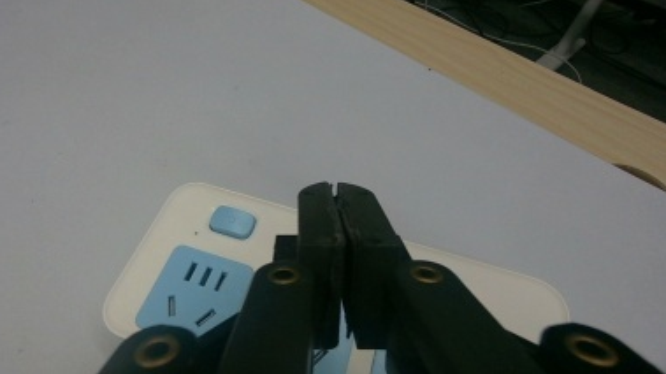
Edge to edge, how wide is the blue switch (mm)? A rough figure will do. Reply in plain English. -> The width across the blue switch works out to 12 mm.
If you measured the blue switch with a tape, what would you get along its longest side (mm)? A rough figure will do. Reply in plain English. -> Lengthwise, the blue switch comes in at around 18 mm.
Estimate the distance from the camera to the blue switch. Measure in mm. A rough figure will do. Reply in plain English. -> The distance from the camera to the blue switch is 158 mm.
